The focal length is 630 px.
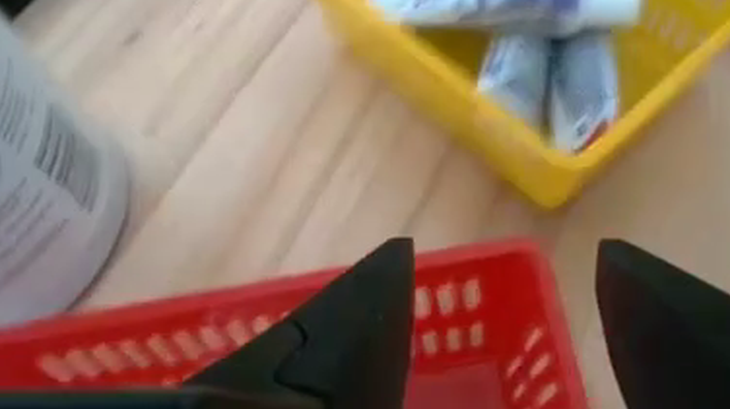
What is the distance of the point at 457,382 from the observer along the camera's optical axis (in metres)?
0.193

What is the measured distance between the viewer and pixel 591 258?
0.679 ft

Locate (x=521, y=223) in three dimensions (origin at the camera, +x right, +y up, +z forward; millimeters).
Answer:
(55, -7, 218)

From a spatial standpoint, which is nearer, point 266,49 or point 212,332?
point 212,332

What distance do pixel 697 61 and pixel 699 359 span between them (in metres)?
0.136

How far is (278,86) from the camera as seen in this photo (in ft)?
0.880

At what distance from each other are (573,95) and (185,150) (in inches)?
5.97

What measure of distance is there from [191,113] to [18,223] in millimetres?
88

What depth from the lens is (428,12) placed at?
0.220 meters

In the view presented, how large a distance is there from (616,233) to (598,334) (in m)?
0.037

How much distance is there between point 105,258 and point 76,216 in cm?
2.4

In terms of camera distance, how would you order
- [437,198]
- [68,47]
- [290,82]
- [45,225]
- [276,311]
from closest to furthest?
[276,311], [45,225], [437,198], [290,82], [68,47]

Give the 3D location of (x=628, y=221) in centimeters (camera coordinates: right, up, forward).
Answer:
(9.2, -0.6, 21.0)

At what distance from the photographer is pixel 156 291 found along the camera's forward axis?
231 millimetres

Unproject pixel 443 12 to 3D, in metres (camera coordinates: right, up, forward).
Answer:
(0.028, 0.069, 0.219)

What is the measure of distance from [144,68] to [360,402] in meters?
0.247

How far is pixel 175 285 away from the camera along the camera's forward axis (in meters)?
0.231

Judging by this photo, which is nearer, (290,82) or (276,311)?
(276,311)

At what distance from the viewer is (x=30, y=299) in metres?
0.216

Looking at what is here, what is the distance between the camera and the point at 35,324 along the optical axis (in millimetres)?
167

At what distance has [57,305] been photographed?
0.739 feet

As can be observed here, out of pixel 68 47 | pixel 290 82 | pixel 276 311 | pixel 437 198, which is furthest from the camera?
pixel 68 47

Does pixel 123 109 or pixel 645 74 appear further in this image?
pixel 123 109
